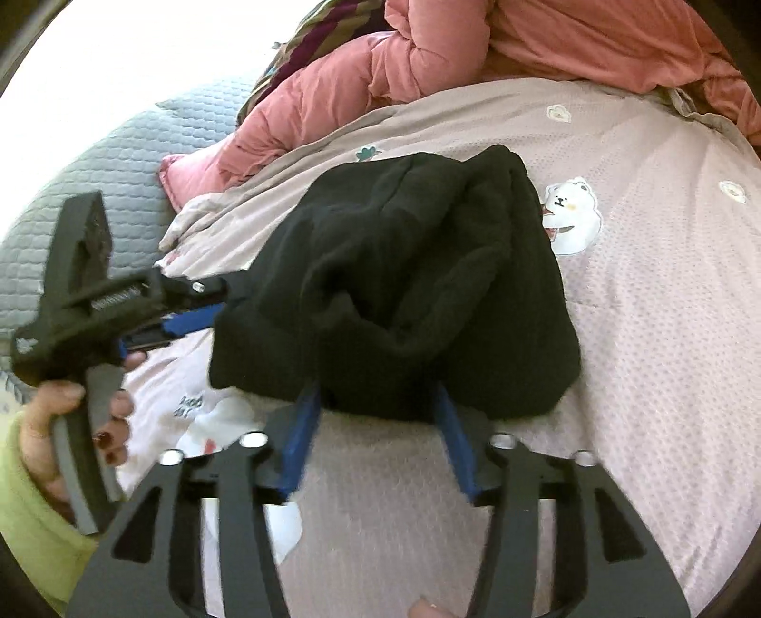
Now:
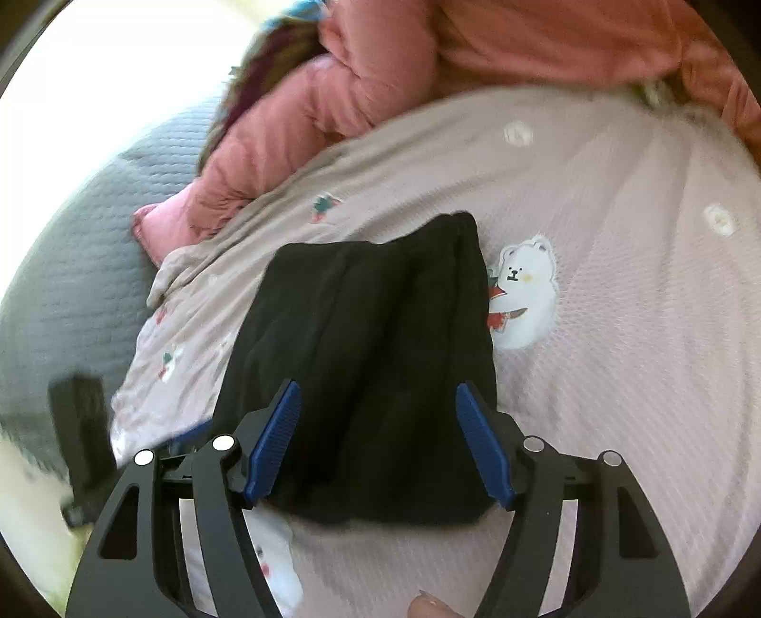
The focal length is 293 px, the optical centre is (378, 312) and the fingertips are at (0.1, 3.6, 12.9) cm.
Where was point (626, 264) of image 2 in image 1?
[657, 205]
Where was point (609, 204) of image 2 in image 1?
[639, 165]
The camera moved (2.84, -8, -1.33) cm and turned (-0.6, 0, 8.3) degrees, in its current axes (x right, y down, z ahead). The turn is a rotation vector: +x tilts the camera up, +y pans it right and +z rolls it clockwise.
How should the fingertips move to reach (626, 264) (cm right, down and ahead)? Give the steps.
Match in image 1: (657, 205)
Lens distortion: too large to triangulate
Estimated depth ≈ 14.2 cm
Right of the camera ≈ 16.8 cm
Down from the camera ≈ -3.3 cm
Offset = (right, down, depth) - fingertips = (16.8, -3.3, 14.2) - (0.1, 3.6, 12.9) = (16.7, -6.9, 1.3) cm
Would closing now pinch that exact spot? no
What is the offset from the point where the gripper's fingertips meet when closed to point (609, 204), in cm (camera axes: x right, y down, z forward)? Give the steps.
Match in image 1: (639, 165)
Lens distortion: too large to triangulate
Estimated depth ≈ 16.6 cm
Right of the camera ≈ 18.4 cm
Down from the camera ≈ -8.7 cm
Offset = (right, down, depth) - fingertips = (18.4, -8.7, 16.6) - (0.1, 3.6, 12.9) = (18.3, -12.3, 3.7) cm
Would closing now pinch that exact spot? no
